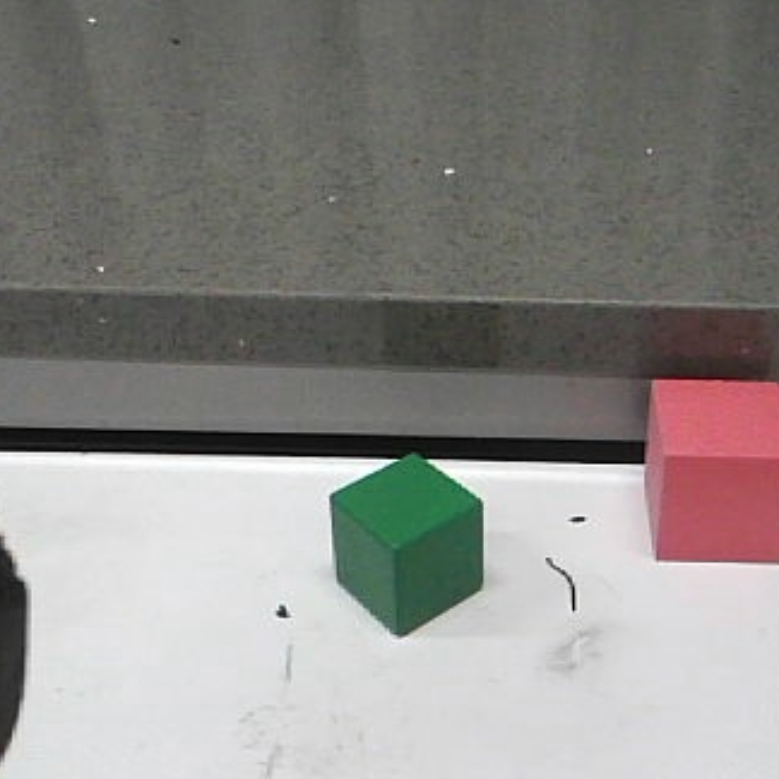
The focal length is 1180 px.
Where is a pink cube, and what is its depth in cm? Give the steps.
Pixel: (722, 443)
Edges: (721, 558), (726, 380)
Size in pixels = √((726 - 721)² + (558 - 380)²) = 178 px
Physical size ≈ 8.1 cm
Depth = focal length × physical size / size in pixels = 1180 × 8.1 / 178 = 53.7 cm
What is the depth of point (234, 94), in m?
0.797
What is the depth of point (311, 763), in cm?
44.2
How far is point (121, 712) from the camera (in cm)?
46.4
